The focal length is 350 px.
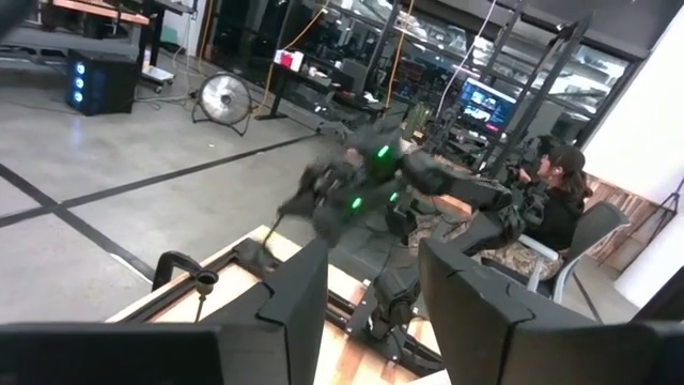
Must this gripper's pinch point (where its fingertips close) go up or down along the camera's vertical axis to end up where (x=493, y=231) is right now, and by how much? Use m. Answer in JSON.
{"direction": "down", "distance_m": 0.047}

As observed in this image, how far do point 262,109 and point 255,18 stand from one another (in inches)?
51.66

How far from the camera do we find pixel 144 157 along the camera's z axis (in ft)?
9.330

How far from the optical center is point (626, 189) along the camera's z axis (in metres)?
4.157

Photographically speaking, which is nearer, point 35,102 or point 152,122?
point 35,102

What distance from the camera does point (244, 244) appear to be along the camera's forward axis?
87.3cm

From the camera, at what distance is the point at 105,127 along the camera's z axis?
9.989 ft

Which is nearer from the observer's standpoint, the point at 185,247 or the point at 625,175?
the point at 185,247

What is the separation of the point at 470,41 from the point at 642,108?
6.782ft

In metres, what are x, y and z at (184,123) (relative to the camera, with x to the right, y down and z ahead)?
(-1.759, -0.804, 3.789)

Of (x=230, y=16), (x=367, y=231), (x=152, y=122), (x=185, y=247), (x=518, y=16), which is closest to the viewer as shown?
(x=185, y=247)

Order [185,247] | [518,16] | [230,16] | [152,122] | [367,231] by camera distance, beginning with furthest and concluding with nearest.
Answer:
[230,16] → [518,16] → [152,122] → [367,231] → [185,247]

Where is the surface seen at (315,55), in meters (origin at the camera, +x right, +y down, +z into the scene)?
(-0.398, -1.979, 4.827)

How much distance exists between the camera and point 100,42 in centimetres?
330.4

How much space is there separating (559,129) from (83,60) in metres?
5.192

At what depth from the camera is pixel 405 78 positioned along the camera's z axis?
4.619m

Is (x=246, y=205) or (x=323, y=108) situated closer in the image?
(x=246, y=205)

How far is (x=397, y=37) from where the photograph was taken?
14.893 ft

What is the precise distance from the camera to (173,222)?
2.246 metres

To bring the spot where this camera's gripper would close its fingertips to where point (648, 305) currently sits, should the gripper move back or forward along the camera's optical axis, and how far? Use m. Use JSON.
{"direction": "forward", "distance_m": 0.444}

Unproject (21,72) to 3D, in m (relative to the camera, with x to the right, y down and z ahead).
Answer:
(-3.154, -1.217, 3.353)

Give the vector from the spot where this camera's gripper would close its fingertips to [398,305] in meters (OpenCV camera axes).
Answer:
(0.100, 0.204, 0.600)

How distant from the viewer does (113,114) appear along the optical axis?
3.321 meters

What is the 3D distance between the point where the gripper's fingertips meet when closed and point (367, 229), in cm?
262.8

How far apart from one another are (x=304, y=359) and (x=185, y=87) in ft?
17.646

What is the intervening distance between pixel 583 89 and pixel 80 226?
5109mm

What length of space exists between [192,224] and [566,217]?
235.9cm
